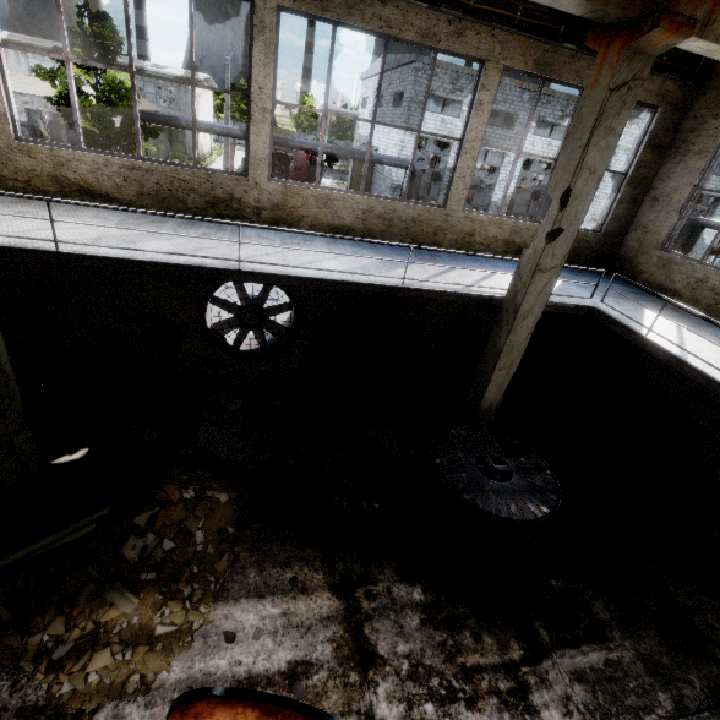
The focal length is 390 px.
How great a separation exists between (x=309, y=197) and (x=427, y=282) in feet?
9.93

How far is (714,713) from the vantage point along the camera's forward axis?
562 centimetres

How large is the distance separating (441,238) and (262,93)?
14.6 ft

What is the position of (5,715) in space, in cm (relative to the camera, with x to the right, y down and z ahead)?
(-386, 386, 436)

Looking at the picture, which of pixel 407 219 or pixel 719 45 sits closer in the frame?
pixel 719 45

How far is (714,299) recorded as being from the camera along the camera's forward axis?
7.61 meters

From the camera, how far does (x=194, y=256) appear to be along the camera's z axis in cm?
552

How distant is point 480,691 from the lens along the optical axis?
5341 millimetres

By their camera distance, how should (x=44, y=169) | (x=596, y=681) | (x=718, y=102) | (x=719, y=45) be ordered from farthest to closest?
(x=718, y=102), (x=44, y=169), (x=596, y=681), (x=719, y=45)

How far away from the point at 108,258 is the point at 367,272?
383 centimetres

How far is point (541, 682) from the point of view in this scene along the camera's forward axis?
5.56 meters

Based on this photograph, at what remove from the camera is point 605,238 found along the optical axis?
371 inches

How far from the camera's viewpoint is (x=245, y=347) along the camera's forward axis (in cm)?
955

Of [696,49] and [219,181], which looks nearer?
[696,49]

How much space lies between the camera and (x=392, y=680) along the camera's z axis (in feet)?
17.3

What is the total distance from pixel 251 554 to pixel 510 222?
8401 mm

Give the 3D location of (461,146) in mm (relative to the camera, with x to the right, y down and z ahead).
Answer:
(2034, -4312, 7771)

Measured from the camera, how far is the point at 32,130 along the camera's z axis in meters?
25.2

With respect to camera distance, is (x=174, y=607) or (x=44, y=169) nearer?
(x=174, y=607)

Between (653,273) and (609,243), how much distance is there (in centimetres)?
127

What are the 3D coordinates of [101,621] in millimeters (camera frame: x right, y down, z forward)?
(-3345, 3366, 5146)

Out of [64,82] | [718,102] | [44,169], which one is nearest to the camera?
[44,169]

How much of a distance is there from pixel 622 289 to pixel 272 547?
9.00 m
